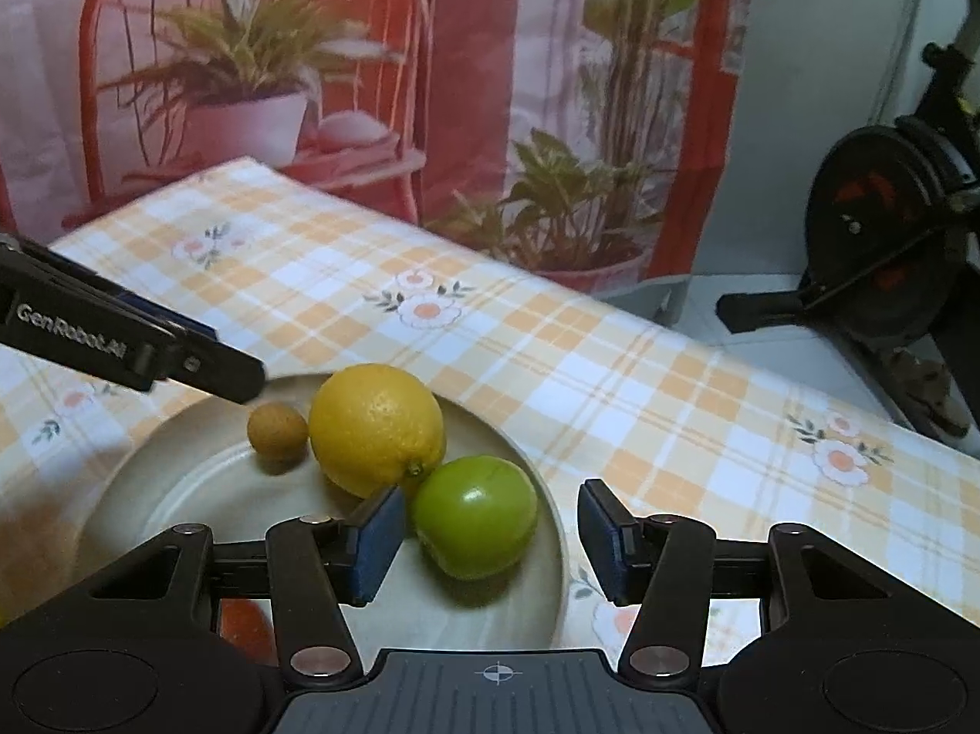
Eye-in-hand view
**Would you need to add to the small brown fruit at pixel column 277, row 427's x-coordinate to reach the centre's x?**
yes

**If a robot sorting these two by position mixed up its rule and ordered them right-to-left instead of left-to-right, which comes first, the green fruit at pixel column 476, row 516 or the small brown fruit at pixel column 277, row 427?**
the green fruit

